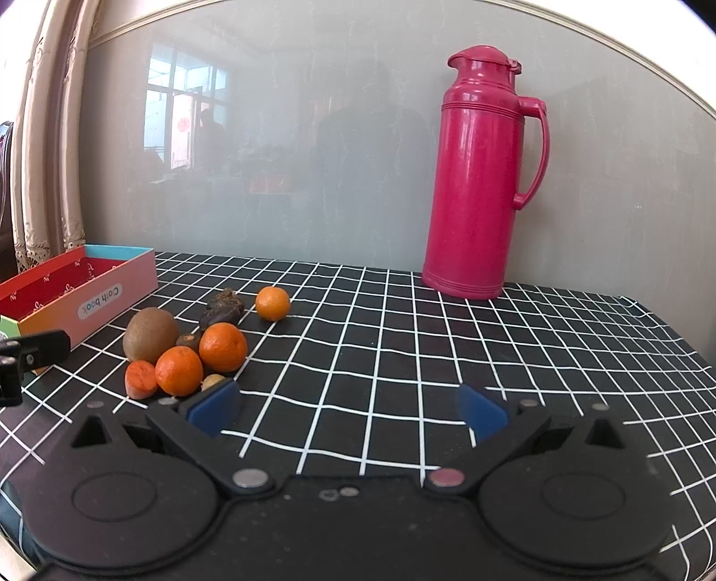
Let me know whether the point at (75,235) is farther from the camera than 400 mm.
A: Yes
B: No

A

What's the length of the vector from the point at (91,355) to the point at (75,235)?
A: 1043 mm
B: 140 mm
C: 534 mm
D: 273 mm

C

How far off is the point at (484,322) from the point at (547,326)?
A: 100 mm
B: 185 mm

A

